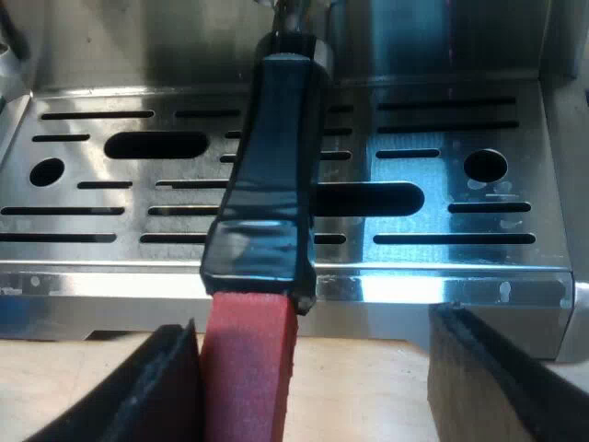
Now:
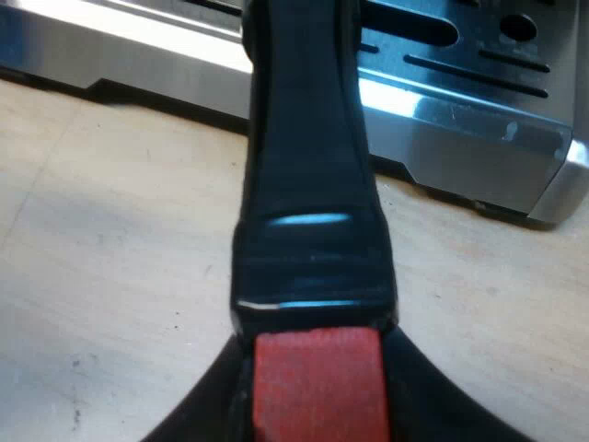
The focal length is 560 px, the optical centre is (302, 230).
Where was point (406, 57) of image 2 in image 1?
[376, 238]
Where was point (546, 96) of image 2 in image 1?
[533, 240]
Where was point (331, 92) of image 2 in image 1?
moved
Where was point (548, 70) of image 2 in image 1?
[528, 207]
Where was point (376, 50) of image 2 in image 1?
[344, 239]
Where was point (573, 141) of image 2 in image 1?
[576, 284]
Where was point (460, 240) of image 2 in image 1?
hidden
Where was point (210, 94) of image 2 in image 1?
[198, 319]
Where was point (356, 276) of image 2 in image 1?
moved
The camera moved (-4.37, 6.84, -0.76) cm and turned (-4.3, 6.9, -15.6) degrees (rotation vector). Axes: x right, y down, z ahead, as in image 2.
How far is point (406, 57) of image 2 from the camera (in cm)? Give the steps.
In image 1: (376, 238)
Lens distortion: small
Without the rotation = (376, 238) rotated by (4.3, -6.9, 15.6) degrees = (310, 207)
Parallax in y = 207 - 57 = 150 px
Pixels from centre = 207 - 230 = -23 px
Depth = (focal length * move down - pixels from centre * move ahead) / parallax = (560 * 6.84 - (-23) * (-0.76)) / 150 = (3830.4 - 17.48) / 150 = 3812.92 / 150 = 25.4 cm
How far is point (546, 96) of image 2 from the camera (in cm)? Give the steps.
In image 1: (533, 240)
Lens distortion: small
Without the rotation = (533, 240) rotated by (4.3, -6.9, 15.6) degrees = (453, 249)
Parallax in y = 249 - 96 = 153 px
Pixels from centre = 249 - 230 = 19 px
Depth = (focal length * move down - pixels from centre * move ahead) / parallax = (560 * 6.84 - 19 * (-0.76)) / 153 = (3830.4 - (-14.44)) / 153 = 3844.84 / 153 = 25.1 cm
